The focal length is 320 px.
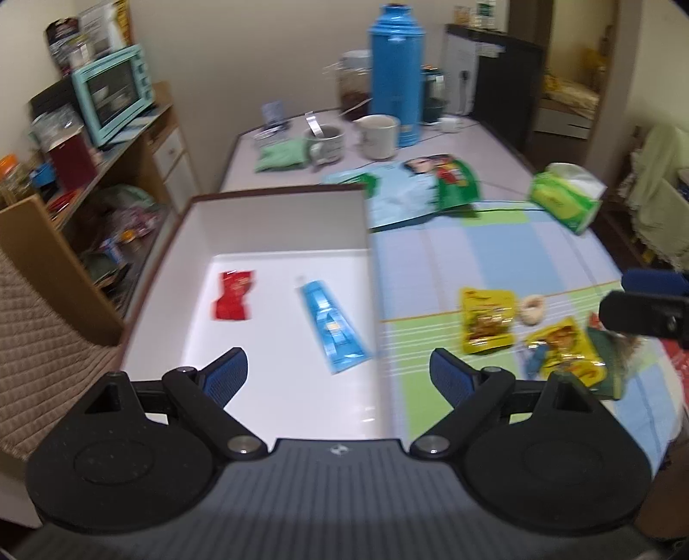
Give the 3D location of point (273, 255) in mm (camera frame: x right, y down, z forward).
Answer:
(-100, -30, 486)

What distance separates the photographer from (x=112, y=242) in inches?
35.28

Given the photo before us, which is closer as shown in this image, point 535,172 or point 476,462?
point 476,462

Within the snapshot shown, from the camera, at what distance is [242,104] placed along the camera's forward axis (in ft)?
3.945

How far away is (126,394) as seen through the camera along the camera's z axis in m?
0.071

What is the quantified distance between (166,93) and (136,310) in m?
1.254

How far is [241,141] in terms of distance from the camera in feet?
2.641

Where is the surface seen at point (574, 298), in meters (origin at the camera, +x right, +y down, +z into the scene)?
(0.367, 0.038, 0.402)

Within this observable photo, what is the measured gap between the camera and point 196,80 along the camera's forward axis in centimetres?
107.6

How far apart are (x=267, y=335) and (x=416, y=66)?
629 mm

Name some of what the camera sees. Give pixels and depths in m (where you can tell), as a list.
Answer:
- red packet [233, 295]: 0.413 m
- quilted chair [39, 345]
- blue thermos [396, 73]: 0.594 m
- small ring [532, 308]
- box [284, 203]: 0.423 m
- green tissue pack [564, 196]: 0.488 m

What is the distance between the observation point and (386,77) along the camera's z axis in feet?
2.001

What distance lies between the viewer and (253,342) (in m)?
0.385

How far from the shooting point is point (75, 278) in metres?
0.616

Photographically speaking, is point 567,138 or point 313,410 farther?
point 567,138

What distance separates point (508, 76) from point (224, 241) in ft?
3.651

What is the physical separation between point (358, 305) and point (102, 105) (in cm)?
110.9

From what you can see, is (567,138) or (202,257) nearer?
(202,257)
